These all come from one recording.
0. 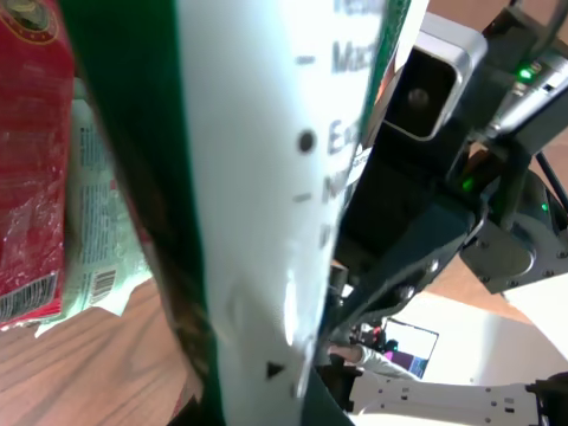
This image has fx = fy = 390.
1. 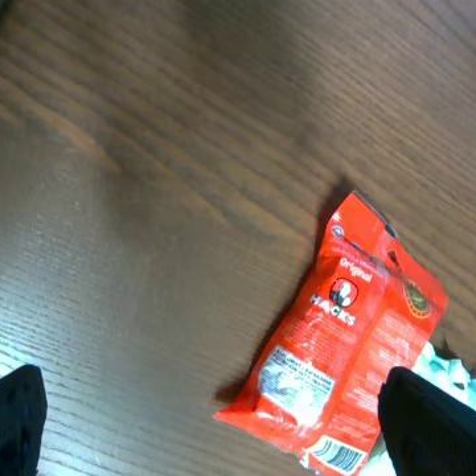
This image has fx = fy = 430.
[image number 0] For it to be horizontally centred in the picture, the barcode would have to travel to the right.
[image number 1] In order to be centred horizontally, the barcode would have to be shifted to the left.
